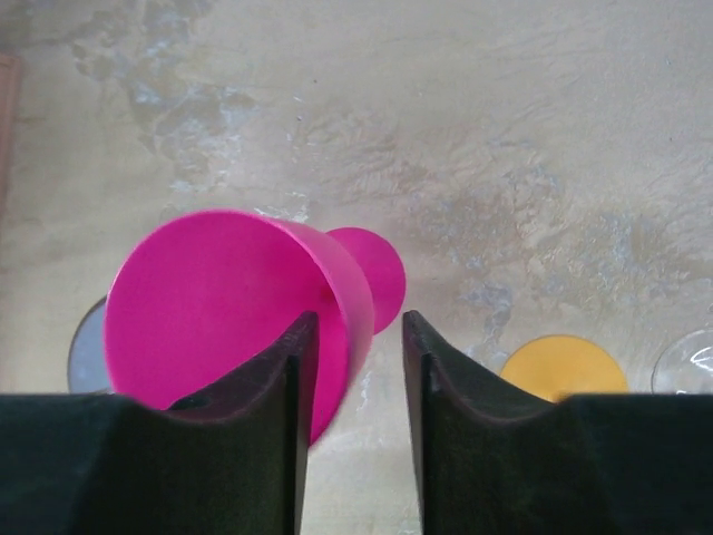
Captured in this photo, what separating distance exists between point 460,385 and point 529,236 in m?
0.20

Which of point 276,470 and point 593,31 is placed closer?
point 276,470

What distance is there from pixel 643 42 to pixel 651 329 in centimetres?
16.3

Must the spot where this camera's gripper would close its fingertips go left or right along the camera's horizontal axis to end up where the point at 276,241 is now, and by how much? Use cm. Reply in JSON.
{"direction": "left", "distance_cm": 3.1}

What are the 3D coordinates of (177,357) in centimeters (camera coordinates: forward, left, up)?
(15.1, 6.5, -2.9)

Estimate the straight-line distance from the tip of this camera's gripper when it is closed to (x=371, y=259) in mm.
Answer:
138

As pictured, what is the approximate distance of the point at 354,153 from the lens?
0.29 meters

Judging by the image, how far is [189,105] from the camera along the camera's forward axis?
12.30 inches

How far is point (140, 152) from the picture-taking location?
324 millimetres

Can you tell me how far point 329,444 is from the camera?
30.4cm

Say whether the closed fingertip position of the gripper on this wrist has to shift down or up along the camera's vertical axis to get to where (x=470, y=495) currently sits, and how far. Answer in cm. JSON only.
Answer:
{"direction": "down", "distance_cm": 1.7}

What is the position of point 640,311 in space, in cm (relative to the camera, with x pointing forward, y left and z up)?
(25.3, -16.1, -2.2)

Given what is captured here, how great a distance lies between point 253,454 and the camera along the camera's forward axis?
64 mm

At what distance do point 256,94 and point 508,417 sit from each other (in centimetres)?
29.2

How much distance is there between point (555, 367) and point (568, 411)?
0.829ft

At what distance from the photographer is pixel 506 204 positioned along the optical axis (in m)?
0.27

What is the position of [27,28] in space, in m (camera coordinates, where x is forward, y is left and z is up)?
(0.341, 0.265, 0.193)

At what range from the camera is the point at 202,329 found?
15.8 centimetres

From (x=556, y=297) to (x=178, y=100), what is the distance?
0.29m

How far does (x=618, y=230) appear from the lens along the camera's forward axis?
25.3cm

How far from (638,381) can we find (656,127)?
14.7 centimetres

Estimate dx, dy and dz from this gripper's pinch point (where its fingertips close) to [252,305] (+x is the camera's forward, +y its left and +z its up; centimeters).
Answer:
(1.9, 4.2, 0.3)

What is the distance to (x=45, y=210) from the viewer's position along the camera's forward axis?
0.35m

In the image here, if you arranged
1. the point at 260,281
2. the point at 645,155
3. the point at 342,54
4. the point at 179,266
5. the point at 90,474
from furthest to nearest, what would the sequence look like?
the point at 342,54
the point at 645,155
the point at 260,281
the point at 179,266
the point at 90,474

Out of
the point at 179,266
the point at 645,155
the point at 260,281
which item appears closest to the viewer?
the point at 179,266

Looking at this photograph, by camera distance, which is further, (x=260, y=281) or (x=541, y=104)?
(x=541, y=104)

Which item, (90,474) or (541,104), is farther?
(541,104)
